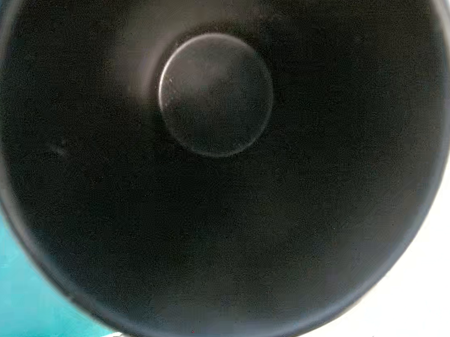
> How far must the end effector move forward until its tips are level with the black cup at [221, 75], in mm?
Still 66 mm.
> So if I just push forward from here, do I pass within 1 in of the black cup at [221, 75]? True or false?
false
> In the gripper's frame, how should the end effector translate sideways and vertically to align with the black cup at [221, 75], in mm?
It's 2 mm to the left and 63 mm up in the gripper's frame.
